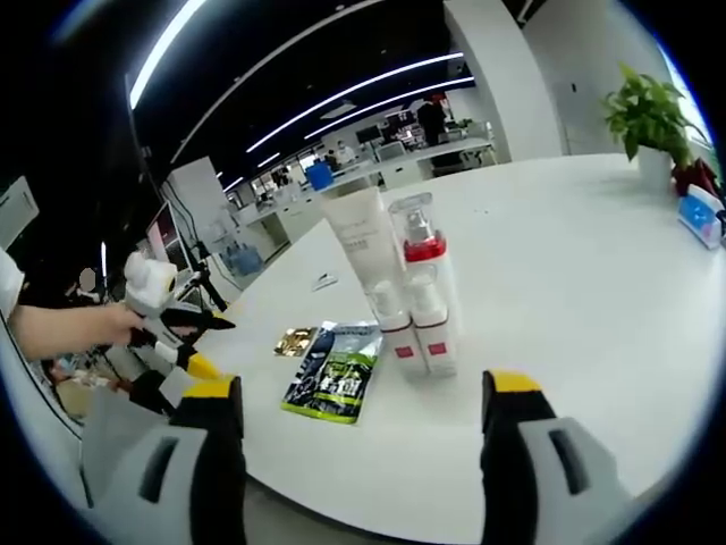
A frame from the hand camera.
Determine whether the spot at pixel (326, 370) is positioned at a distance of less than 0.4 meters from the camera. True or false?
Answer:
true
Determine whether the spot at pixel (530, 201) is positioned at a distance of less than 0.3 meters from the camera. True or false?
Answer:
false
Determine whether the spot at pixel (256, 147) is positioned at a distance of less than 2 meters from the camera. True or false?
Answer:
false
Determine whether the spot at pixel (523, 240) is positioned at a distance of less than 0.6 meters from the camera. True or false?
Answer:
true
